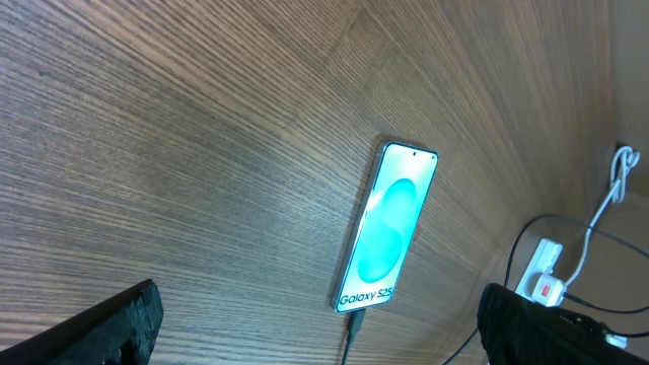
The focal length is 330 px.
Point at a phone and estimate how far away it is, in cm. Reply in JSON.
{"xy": [404, 166], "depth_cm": 25.7}
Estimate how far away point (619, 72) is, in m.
0.51
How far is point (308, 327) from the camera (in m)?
0.26
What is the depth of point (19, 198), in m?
0.13
